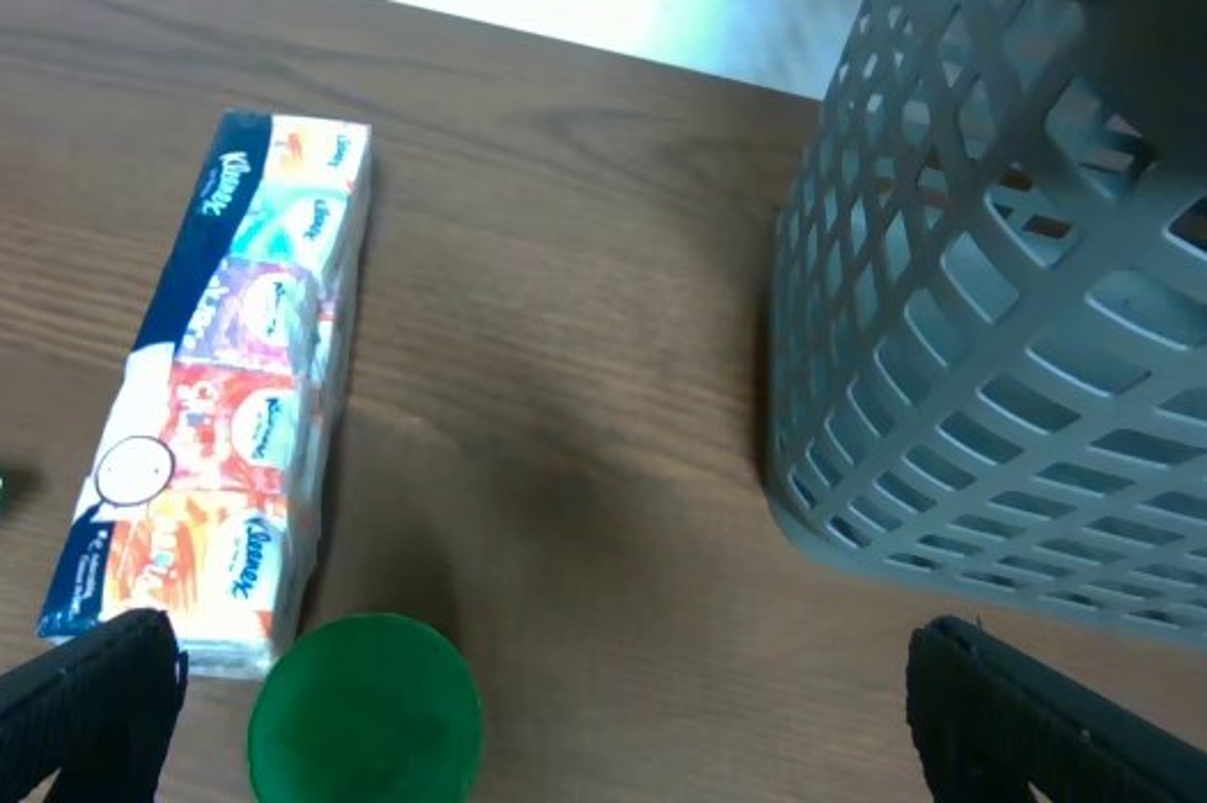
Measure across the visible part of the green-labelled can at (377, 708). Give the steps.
True size ≈ 6.3 cm
Endpoints: (255, 708), (480, 708)
Size in pixels = 480 - 255 = 225 px
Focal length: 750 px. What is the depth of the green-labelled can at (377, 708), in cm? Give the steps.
Depth = focal length × true size / size in pixels = 750 × 6.3 / 225 = 21.0 cm
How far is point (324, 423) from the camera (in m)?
0.329
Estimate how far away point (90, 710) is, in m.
0.078
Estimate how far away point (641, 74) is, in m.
0.541
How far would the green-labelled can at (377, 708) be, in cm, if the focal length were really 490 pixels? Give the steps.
Depth = focal length × true size / size in pixels = 490 × 6.3 / 225 = 13.7 cm
